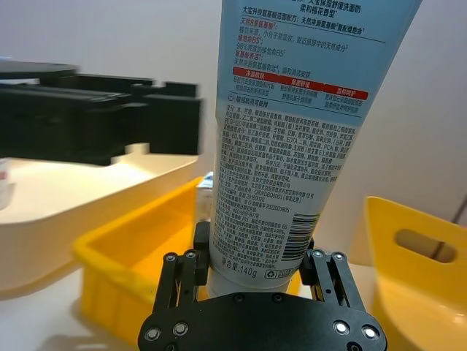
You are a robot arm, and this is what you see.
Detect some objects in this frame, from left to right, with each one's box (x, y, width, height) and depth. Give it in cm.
- white bottle: [0, 158, 10, 52]; 34.0 cm
- beige plastic tray: [0, 146, 197, 152]; 39.6 cm
- yellow plastic bin: [74, 178, 127, 167]; 29.0 cm
- yellow plastic bin: [366, 197, 101, 154]; 40.7 cm

